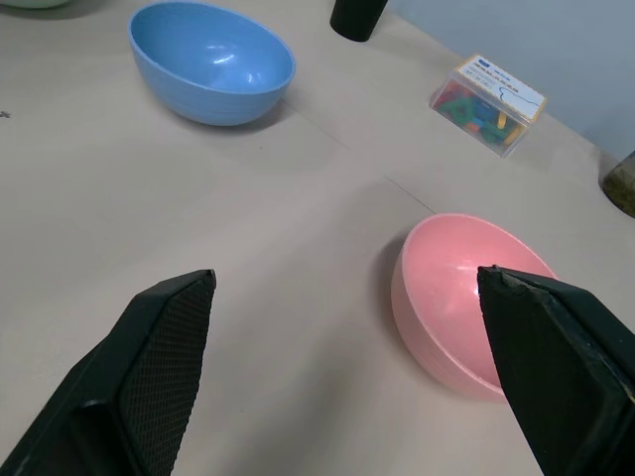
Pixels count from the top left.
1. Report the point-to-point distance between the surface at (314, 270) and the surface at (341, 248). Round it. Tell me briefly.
Just about 4 cm.
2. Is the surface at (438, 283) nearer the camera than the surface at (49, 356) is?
no
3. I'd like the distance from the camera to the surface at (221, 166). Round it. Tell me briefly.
Around 31 cm.
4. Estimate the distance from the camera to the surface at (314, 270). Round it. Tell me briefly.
I'd estimate 28 cm.
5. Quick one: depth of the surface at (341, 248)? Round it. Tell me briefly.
I'd estimate 30 cm.
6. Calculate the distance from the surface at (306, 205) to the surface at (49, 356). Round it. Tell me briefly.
Just about 20 cm.
